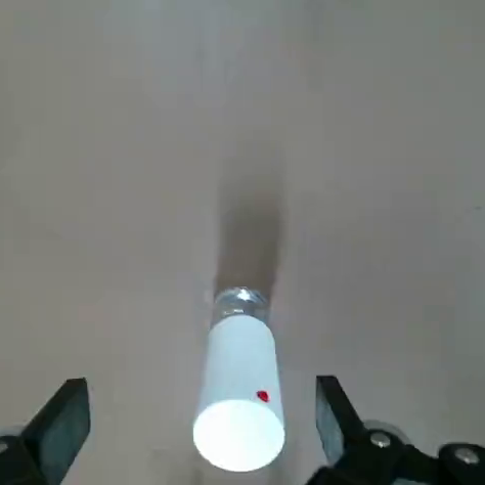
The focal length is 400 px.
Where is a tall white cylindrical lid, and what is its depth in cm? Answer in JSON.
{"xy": [238, 424], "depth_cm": 25.1}
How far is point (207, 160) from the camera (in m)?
0.379
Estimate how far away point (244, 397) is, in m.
0.249
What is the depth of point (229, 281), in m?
0.415
